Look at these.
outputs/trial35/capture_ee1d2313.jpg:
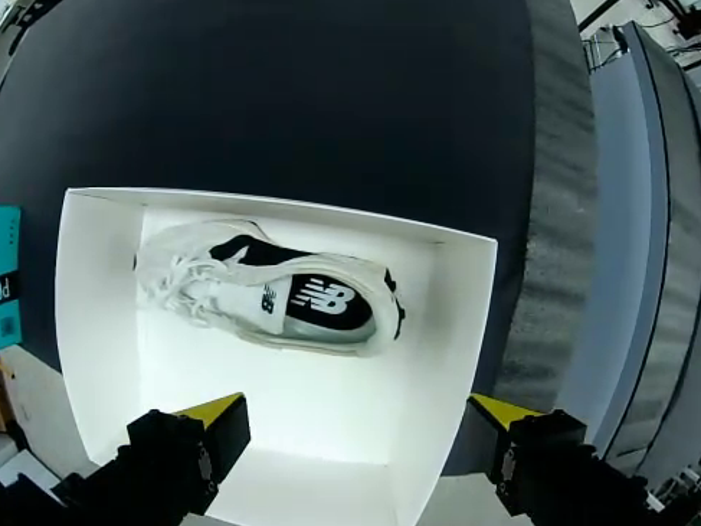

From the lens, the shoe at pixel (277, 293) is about 246 millimeters away.
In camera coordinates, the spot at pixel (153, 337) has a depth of 333 millimeters.
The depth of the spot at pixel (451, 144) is 324 millimeters.
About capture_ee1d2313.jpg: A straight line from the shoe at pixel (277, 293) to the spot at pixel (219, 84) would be 291 millimeters long.
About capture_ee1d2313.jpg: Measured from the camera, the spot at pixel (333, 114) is 323 millimeters away.
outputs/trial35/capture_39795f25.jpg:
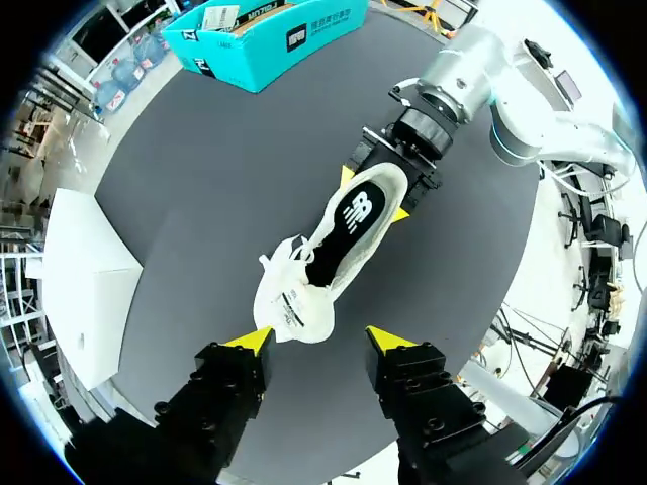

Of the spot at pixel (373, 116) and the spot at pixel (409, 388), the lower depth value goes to the spot at pixel (409, 388).
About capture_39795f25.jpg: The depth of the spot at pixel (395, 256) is 336 millimeters.
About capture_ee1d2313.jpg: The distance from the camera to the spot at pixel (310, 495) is 272 millimeters.
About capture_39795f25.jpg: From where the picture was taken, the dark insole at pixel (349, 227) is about 296 millimeters away.
